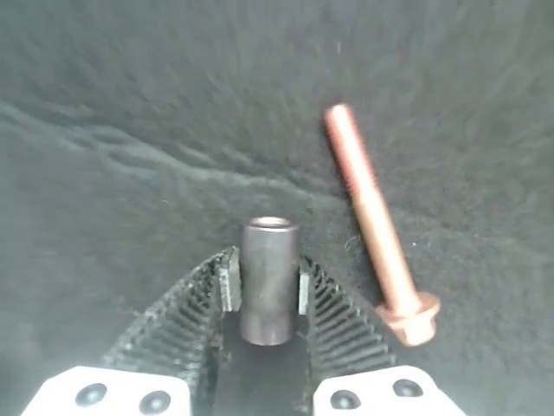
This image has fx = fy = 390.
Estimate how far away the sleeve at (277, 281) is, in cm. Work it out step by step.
Actual size ≈ 1.7 cm
Edges: (241, 281), (298, 281)
Size in pixels = 298 − 241 = 57 px
Depth = focal length × actual size / size in pixels = 390 × 1.7 / 57 = 11.6 cm
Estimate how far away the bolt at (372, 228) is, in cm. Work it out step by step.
Actual size ≈ 7.5 cm
Edges: (325, 127), (425, 343)
Size in pixels = √((425 − 325)² + (343 − 127)²) = 238 px
Depth = focal length × actual size / size in pixels = 390 × 7.5 / 238 = 12.3 cm
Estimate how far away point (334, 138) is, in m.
0.12
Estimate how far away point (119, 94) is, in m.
0.13
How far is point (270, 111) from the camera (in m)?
0.13
